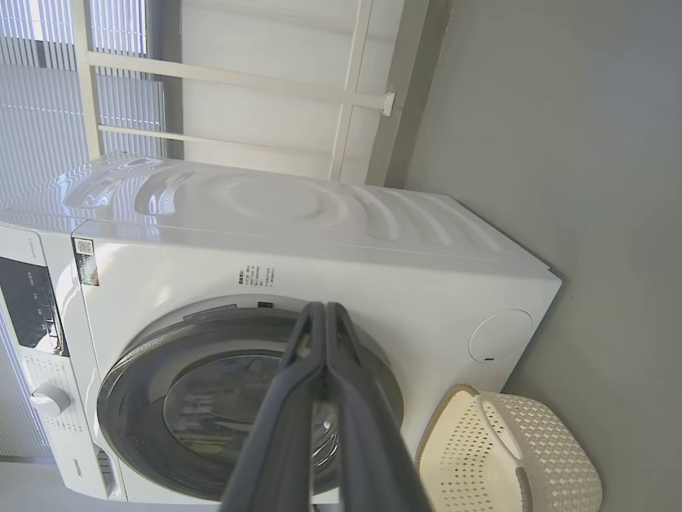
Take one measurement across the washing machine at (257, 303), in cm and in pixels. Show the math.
Actual span ≈ 78.7 cm
Edges: (20, 364), (509, 239)
Span in the image = √((509 − 20)² + (364 − 239)²) = 505 px
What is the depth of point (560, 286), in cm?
52.8
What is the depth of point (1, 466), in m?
1.49
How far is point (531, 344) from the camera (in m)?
0.58
